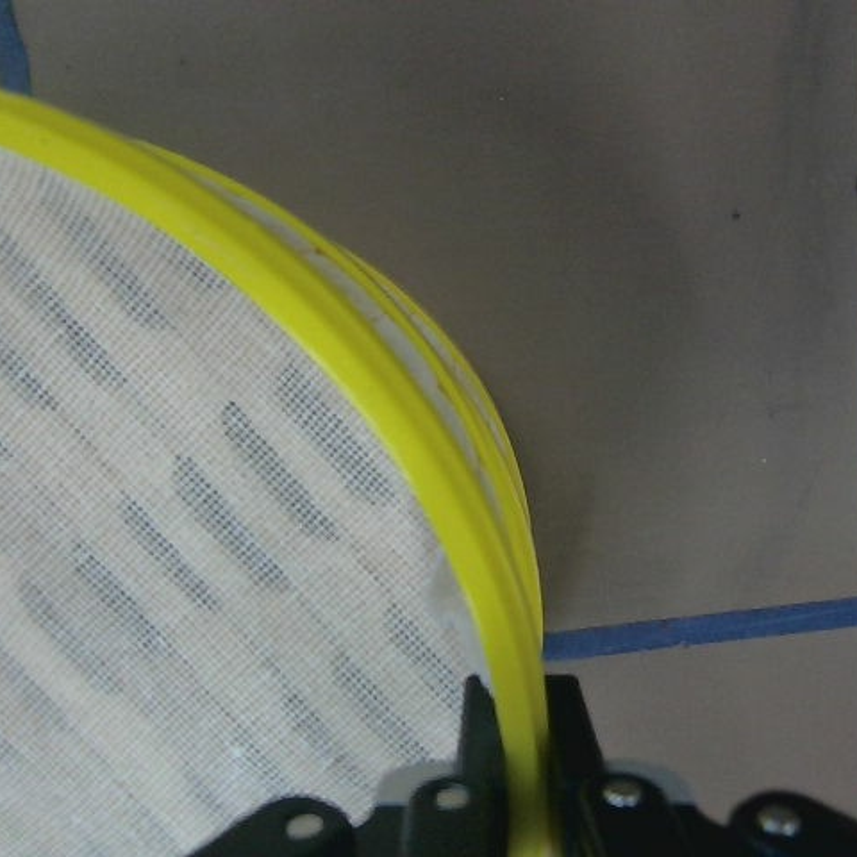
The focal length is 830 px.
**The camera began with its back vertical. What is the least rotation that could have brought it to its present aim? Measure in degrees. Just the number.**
78

